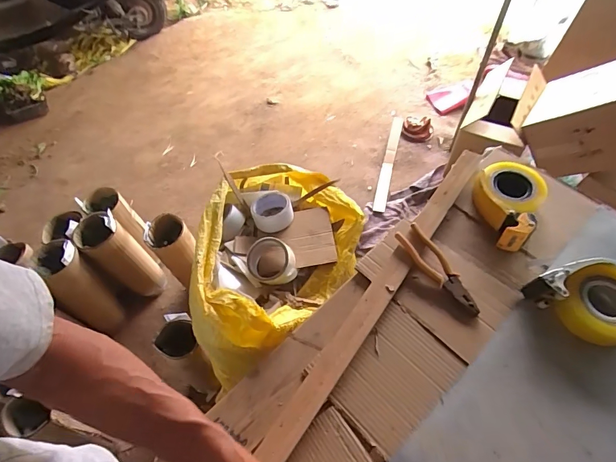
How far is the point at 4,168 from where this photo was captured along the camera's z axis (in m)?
2.02

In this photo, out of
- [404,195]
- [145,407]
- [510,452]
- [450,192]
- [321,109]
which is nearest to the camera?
[145,407]

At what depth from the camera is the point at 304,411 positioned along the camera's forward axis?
22.74 inches

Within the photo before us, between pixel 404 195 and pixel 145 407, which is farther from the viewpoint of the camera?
pixel 404 195

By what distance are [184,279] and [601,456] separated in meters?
1.15

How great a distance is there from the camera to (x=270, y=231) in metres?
0.85

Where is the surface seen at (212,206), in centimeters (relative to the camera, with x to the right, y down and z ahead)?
(-20.3, -5.3, 80.7)

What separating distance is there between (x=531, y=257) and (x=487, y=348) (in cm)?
20.3

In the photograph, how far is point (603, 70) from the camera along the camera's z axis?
137.4 centimetres

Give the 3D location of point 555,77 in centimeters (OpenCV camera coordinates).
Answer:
(96.5, -60.3, 152.9)

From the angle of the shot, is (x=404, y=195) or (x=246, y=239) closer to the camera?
(x=246, y=239)

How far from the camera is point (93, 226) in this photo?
119.1cm

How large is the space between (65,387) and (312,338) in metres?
0.40

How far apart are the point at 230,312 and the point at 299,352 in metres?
0.15

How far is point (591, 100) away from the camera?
1.22m

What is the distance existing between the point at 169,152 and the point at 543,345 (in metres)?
1.87

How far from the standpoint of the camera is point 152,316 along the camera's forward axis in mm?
1518

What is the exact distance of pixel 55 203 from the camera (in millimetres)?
1874

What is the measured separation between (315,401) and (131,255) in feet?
3.17

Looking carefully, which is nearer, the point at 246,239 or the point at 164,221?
the point at 246,239

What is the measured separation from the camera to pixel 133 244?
128.1 centimetres

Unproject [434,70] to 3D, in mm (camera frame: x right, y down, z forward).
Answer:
(666, -851, 2047)

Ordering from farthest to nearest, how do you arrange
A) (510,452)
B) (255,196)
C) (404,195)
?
(404,195) → (255,196) → (510,452)
